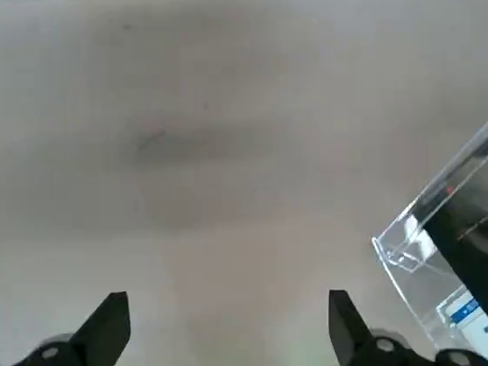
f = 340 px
How far are the pincers' tips from the book at column 485, row 233, in mm? Digits only.
278
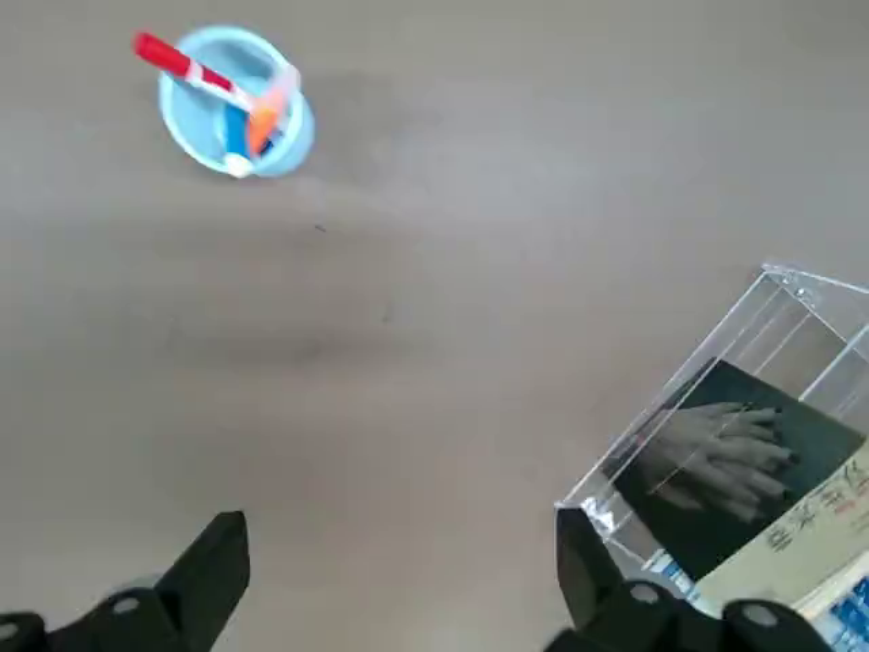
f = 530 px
How far are the pincers' tips from the book at column 740, row 462, in mm? Digits only.
377
